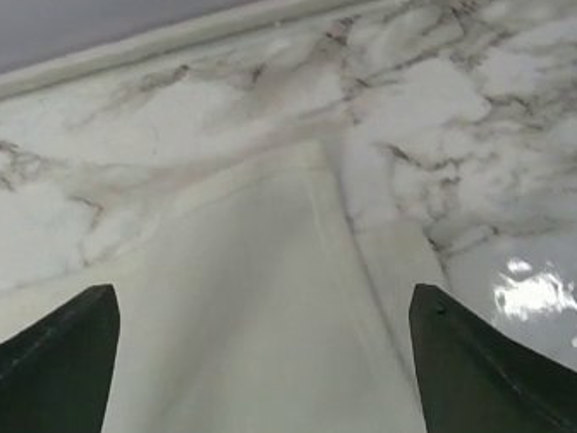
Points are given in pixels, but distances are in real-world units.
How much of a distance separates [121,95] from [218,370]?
0.118 m

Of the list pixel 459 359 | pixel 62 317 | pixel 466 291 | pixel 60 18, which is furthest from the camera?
pixel 60 18

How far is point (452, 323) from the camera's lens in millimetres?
115

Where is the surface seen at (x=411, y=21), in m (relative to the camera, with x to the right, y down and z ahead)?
(0.047, -0.074, 0.257)

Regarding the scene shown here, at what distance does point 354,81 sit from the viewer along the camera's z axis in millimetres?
259

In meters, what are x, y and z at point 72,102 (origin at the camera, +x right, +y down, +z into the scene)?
(-0.090, -0.048, 0.282)

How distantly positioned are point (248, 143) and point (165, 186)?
38 millimetres

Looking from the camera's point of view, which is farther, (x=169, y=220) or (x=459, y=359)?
(x=169, y=220)

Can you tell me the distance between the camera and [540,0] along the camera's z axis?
24.8cm

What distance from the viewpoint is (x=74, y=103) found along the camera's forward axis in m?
0.281

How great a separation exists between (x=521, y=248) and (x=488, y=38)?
0.079 meters

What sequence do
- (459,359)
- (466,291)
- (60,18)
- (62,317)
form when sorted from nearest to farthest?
(459,359), (62,317), (466,291), (60,18)

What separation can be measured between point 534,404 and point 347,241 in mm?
174

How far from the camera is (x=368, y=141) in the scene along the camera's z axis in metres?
0.256

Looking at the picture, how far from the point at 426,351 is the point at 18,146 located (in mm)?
218

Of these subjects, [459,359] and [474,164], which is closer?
[459,359]

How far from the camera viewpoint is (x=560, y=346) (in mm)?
237

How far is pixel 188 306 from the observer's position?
0.265 meters

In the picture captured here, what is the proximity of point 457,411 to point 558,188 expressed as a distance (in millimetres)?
160

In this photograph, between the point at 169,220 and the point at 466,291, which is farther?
the point at 169,220

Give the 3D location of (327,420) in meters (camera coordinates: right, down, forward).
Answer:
(0.014, 0.076, 0.251)

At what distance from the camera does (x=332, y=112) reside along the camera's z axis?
0.852 ft

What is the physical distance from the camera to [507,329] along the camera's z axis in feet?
0.791
